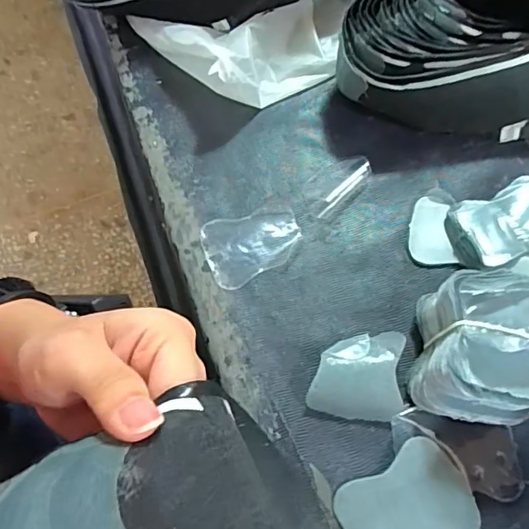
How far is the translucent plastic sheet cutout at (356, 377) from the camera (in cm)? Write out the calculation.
Edge pixels: (305, 401), (403, 401)
True span ≈ 6.5 cm
Span in the image = 403 - 305 = 98 px
Focal length ≈ 500 px
Depth = focal length · true span / span in the image = 500 · 6.5 / 98 = 33.2 cm
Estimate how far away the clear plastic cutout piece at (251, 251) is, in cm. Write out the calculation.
Edge pixels: (204, 258), (301, 232)
True span ≈ 7.7 cm
Span in the image = √((301 - 204)² + (258 - 232)²) = 100 px
Depth = focal length · true span / span in the image = 500 · 7.7 / 100 = 38.5 cm
